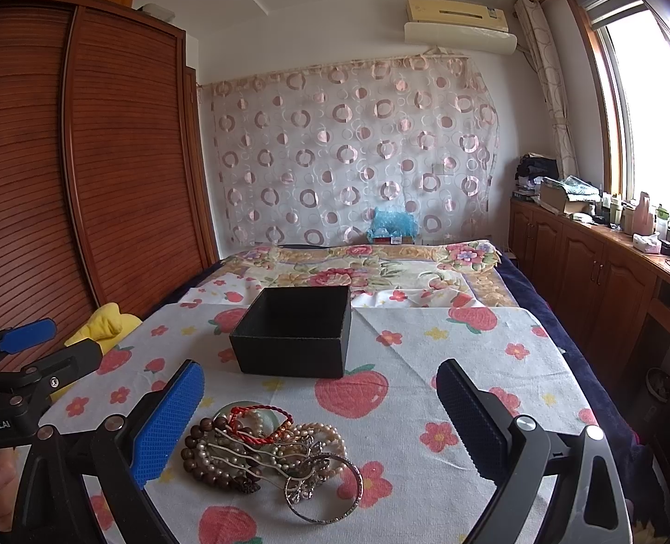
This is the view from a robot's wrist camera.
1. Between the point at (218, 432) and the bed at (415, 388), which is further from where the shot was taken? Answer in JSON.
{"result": "bed at (415, 388)"}
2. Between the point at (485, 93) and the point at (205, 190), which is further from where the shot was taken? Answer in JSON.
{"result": "point at (205, 190)"}
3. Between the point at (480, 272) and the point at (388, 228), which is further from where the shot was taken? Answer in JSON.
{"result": "point at (388, 228)"}
